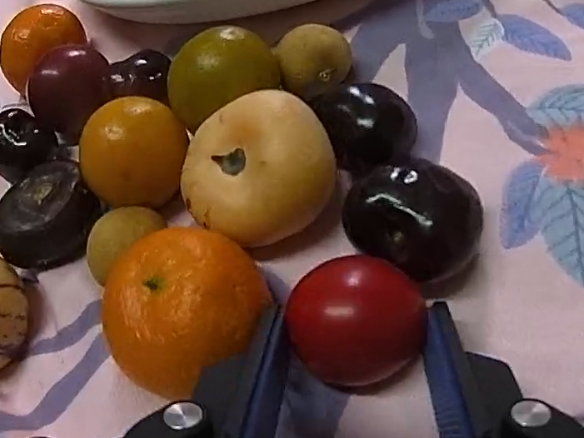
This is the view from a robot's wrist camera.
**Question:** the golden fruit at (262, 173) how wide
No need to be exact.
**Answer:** 44 mm

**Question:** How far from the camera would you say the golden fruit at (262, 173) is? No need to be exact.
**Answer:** 134 mm

